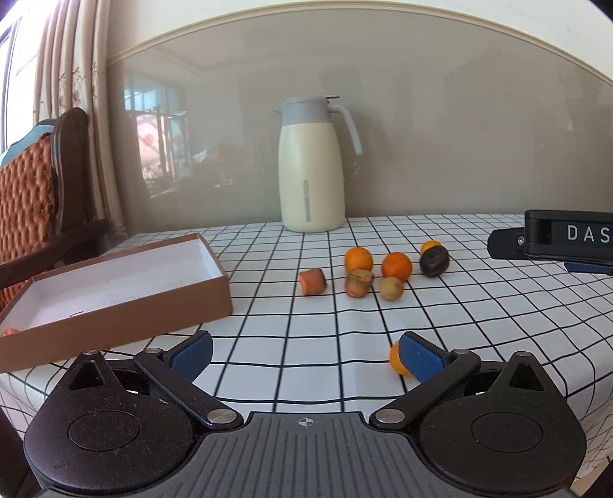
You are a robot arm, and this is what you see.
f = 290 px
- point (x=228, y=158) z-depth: 0.645 m
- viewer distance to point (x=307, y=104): 0.476 m
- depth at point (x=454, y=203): 0.650 m
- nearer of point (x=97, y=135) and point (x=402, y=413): Point (x=402, y=413)
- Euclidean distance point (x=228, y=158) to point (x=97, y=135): 0.406 m
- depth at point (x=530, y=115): 0.535 m
